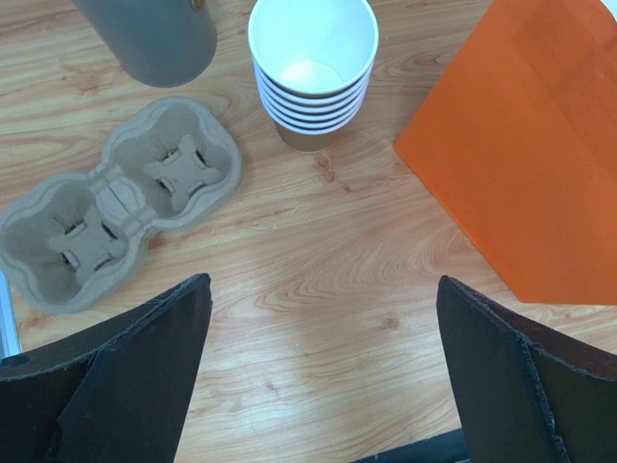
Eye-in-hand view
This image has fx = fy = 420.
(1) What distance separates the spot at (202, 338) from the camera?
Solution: 14.0cm
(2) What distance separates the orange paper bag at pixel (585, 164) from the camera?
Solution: 22.7cm
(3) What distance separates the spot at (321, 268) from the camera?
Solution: 41.8cm
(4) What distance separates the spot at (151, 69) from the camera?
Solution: 40.7cm
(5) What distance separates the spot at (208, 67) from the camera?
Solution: 44.3cm
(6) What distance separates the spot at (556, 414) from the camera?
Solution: 7.0cm
